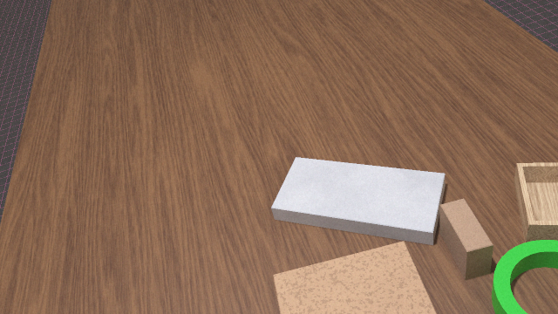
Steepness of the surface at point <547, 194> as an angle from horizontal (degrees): 0
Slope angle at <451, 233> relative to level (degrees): 89
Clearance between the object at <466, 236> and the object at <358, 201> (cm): 0.4
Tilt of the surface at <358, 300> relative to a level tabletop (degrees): 0
